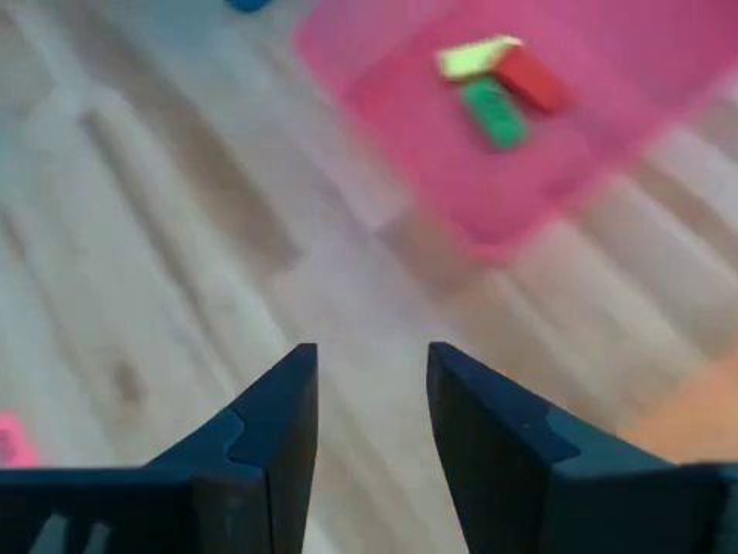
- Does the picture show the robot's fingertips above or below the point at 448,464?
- above
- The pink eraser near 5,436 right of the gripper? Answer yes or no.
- no
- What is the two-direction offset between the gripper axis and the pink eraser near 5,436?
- 0.244 m to the left, then 0.175 m down
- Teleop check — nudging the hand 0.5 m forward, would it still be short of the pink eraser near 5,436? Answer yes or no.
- no
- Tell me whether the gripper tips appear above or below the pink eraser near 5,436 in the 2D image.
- above
